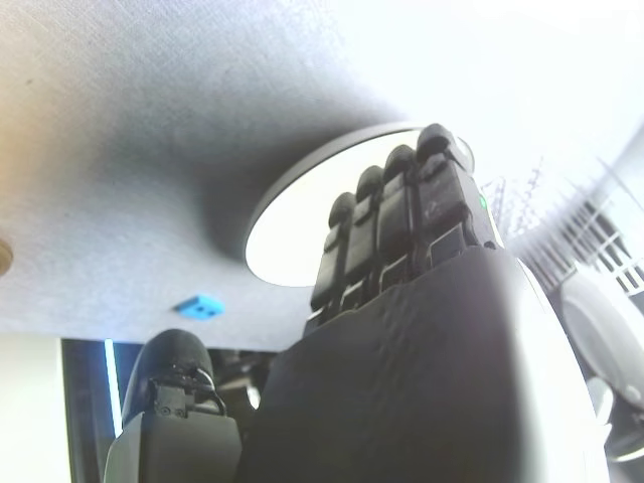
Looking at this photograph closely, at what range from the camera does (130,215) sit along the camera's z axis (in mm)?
194

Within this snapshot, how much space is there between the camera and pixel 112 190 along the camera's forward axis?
17.3 cm

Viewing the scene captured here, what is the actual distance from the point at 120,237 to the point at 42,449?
390mm

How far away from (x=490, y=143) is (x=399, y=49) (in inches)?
5.72

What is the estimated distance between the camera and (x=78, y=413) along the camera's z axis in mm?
444

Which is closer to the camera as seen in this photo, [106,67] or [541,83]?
[106,67]

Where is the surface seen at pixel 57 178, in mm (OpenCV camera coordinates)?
(-135, -37, 153)

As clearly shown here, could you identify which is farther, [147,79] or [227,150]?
[227,150]

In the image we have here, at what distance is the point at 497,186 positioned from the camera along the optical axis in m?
0.365

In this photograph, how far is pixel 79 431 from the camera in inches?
17.10

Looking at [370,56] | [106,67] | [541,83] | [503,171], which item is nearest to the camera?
[106,67]

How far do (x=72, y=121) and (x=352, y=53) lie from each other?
5.12 inches

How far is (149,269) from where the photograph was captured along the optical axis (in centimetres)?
24.5

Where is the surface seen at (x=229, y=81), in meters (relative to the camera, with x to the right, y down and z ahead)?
(-0.053, -0.081, 0.152)

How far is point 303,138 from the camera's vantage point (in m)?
0.198

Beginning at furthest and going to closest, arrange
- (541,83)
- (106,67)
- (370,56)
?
1. (541,83)
2. (370,56)
3. (106,67)

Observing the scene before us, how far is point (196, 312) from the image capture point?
32.1 centimetres

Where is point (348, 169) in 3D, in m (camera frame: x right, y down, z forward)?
(0.003, -0.063, 0.237)

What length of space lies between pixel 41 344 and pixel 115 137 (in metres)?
0.476

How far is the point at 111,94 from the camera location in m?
0.133

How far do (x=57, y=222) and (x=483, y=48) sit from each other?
26.1 cm

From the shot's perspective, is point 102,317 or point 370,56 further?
point 102,317

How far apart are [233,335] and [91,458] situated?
24.5 cm
